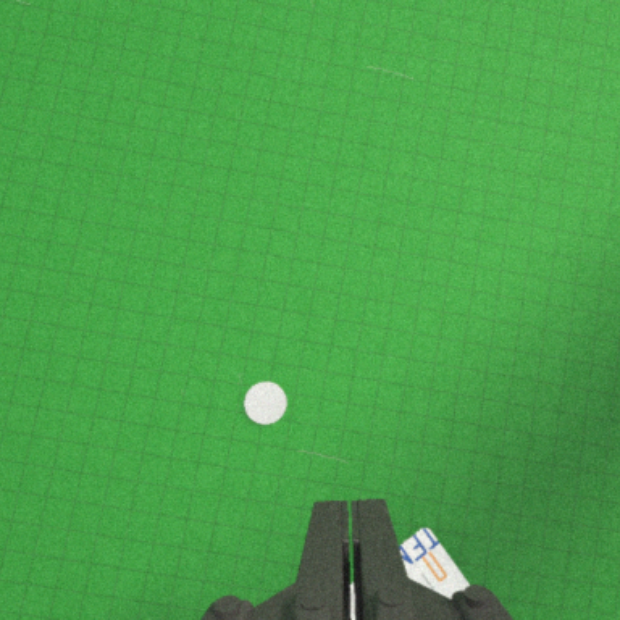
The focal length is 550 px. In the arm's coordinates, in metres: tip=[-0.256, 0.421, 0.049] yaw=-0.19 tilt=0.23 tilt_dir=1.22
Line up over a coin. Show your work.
Coin: at (265, 402)
Where the gripper would land: (340, 471)
Offset right in the image ≈ -0.032 m
Offset up in the image ≈ 0.030 m
Image right, in the arm's axes = (cos(yaw), sin(yaw)) = (cos(-0.19), sin(-0.19)) = (0.982, -0.189)
Image up, in the arm's axes = (-sin(yaw), cos(yaw)) = (0.189, 0.982)
Move = offset right * image right + offset up * image up = -0.032 * (0.982, -0.189) + 0.030 * (0.189, 0.982) = (-0.026, 0.036) m
Goal = tip + move = (-0.256, 0.421) + (-0.026, 0.036) = (-0.282, 0.457) m
Length of the move = sqrt((-0.026)^2 + 0.036^2) = 0.044 m
Lined up before the move (within 0.02 m)? 0.044 >= 0.02, so no
